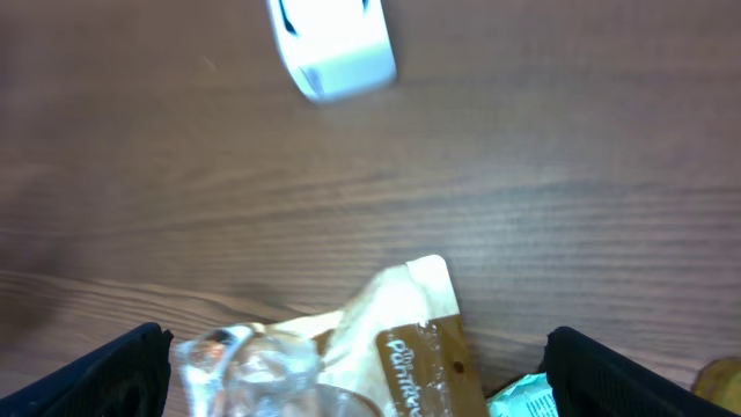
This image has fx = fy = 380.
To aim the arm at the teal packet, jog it 103 millimeters to the right and 139 millimeters down.
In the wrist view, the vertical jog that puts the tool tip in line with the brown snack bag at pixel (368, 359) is 134 millimeters down.
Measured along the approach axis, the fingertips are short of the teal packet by 100 millimeters.
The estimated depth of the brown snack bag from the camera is 261 millimeters.
